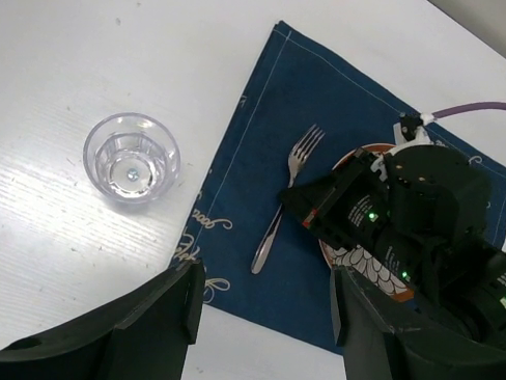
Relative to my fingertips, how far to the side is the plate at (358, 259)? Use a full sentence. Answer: Measured left/right from the fingertips, the plate sits 10.3 centimetres to the right.
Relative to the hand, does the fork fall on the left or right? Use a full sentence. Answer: To grasp the fork, the jaws have to slide right.
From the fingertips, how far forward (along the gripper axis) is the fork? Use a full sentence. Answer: The fingertips would come level with the fork after a forward move of 33.7 centimetres.
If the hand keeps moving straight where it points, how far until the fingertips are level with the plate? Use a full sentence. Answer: Counting only the direction the gripper points, the plate is ahead of the jaw tips by 21.7 centimetres.
